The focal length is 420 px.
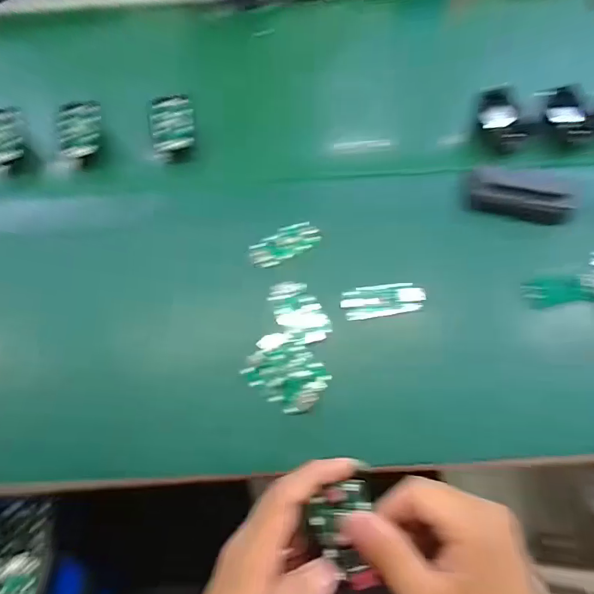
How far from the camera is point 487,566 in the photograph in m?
0.21

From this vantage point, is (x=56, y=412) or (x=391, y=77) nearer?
(x=391, y=77)

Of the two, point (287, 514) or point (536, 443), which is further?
point (536, 443)

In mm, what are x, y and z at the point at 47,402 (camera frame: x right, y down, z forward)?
(-464, 196, 776)

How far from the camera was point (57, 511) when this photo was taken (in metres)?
0.37

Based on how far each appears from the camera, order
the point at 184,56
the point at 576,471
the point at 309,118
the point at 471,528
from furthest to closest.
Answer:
the point at 576,471 → the point at 309,118 → the point at 184,56 → the point at 471,528

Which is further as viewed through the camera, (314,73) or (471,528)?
(314,73)

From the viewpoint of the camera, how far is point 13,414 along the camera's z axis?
0.71 meters

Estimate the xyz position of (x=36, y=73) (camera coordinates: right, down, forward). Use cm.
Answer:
(-42.9, -36.8, 69.2)

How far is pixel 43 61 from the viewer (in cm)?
67.4

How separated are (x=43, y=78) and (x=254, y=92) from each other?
352mm

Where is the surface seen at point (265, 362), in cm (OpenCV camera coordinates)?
(-2.8, 5.8, 36.7)

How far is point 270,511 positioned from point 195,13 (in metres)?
0.71

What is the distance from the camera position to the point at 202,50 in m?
0.67

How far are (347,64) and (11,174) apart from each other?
53.3 centimetres

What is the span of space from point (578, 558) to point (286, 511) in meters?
0.92

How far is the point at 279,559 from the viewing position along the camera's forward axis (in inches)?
8.38

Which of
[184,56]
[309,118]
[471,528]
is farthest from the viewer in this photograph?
[309,118]

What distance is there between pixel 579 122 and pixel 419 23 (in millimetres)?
324

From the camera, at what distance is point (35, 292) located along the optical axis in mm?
728

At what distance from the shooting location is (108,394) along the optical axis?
2.824ft

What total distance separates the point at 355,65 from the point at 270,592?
2.441 feet

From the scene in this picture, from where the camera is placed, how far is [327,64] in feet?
2.32
